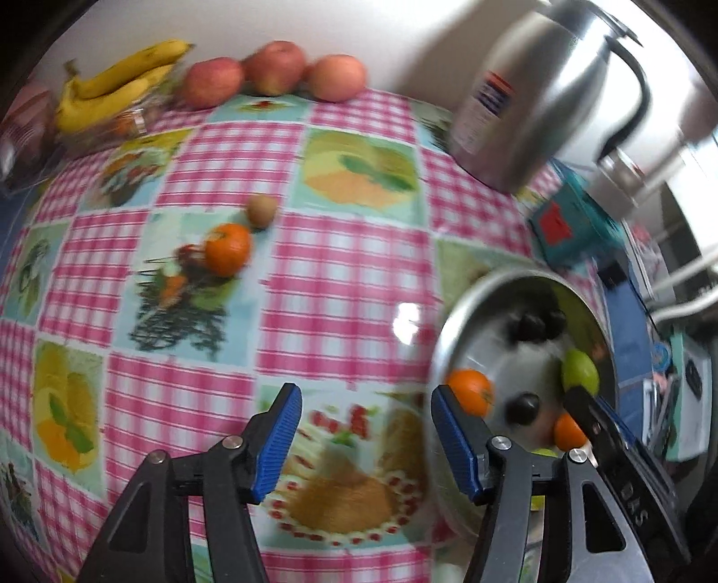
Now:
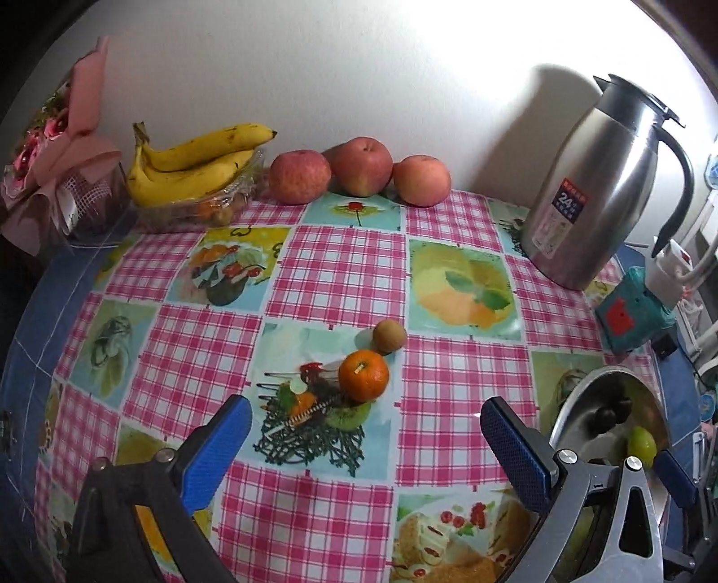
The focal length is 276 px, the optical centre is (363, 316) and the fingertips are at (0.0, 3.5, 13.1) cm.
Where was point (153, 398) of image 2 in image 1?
[59, 306]
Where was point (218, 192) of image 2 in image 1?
[130, 105]
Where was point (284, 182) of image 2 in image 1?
[194, 87]
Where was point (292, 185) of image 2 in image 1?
[201, 89]
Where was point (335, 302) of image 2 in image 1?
[218, 186]
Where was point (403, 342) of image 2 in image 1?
[275, 216]
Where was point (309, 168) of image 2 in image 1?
[217, 72]
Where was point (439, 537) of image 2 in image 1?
[309, 443]
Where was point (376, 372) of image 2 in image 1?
[234, 242]
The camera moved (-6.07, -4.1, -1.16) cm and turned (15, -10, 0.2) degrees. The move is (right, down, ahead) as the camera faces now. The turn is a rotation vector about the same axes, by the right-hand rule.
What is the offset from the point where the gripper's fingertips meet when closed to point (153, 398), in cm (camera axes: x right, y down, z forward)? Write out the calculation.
Same point in image 1: (59, 306)
Lens distortion: too large to triangulate
Depth: about 18.3 cm
Right of the camera: about -18.5 cm
Down from the camera: about 7.3 cm
Offset = (right, down, depth) - fingertips = (-18.5, 7.3, 18.3) - (0.0, 3.5, 13.1) = (-18.5, 3.8, 5.2) cm
Between the fingers? no
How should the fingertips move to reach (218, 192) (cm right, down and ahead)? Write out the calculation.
Same point in image 1: (130, 105)
Lens distortion: too large to triangulate
Depth: about 25.3 cm
Right of the camera: about -16.2 cm
Down from the camera: about -13.7 cm
Offset = (right, down, depth) - fingertips = (-16.2, -13.7, 25.3) - (0.0, 3.5, 13.1) = (-16.2, -17.2, 12.2) cm
Between the fingers? no
